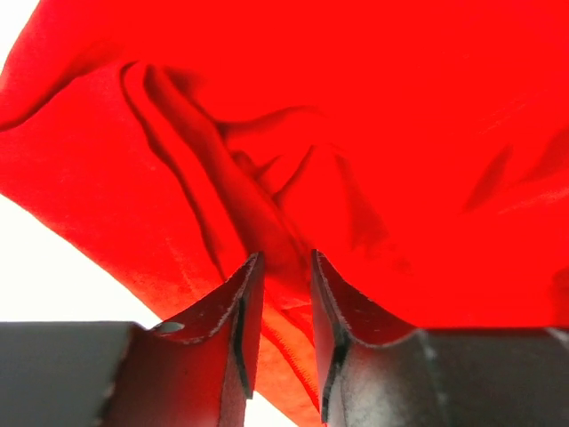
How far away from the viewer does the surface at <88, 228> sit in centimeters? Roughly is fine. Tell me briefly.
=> The depth of the surface at <88, 228> is 15 centimeters.
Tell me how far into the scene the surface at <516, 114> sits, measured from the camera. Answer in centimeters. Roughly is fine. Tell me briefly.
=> Measured from the camera, the surface at <516, 114> is 11 centimeters away.
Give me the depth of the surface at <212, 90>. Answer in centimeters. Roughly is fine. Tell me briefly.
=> The surface at <212, 90> has a depth from the camera of 12 centimeters.
